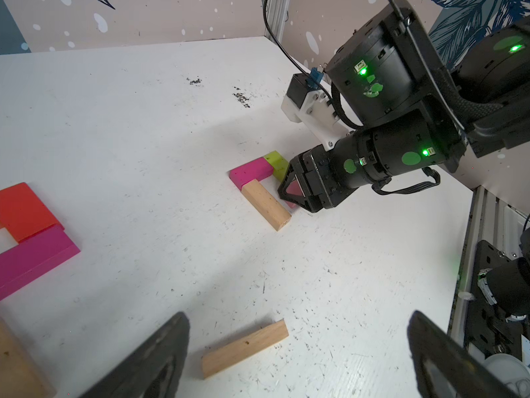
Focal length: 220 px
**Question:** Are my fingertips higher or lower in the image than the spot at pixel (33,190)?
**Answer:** lower

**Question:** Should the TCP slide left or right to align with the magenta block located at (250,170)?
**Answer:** left

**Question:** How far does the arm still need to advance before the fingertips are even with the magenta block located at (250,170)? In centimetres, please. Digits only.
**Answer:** 24.5

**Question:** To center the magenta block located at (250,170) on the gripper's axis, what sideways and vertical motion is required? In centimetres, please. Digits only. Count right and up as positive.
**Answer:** [-6.7, -3.0]

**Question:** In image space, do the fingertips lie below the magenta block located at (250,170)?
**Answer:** yes

